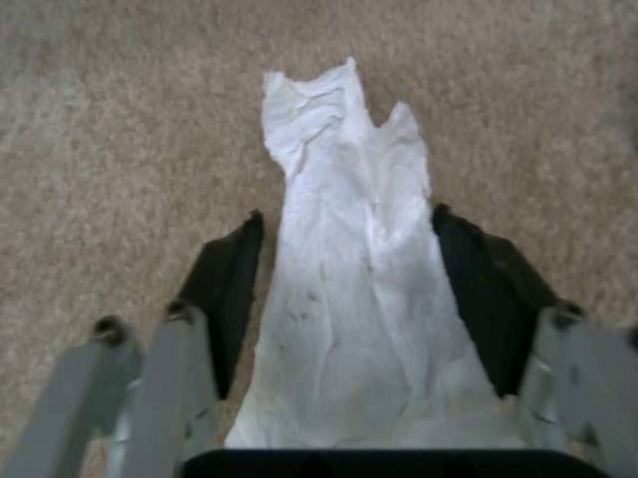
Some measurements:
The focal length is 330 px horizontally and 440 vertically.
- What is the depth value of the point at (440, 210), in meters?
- About 0.126 meters
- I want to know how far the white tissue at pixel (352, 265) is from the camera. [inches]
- About 5.1 inches
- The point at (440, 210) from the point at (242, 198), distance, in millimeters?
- About 83 millimeters
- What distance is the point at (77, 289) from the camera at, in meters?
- About 0.143 meters
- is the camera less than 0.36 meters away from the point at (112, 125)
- Yep
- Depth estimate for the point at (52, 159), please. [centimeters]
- About 15.7 centimeters
